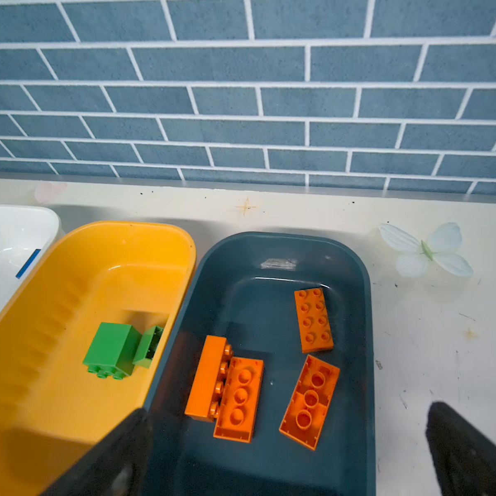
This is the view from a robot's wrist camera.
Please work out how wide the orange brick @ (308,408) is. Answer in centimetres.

3 cm

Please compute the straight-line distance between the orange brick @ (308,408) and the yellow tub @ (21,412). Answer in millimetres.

270 mm

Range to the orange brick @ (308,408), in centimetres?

24 cm

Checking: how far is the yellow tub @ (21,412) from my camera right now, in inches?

10 in

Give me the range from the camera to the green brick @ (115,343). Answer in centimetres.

26 cm

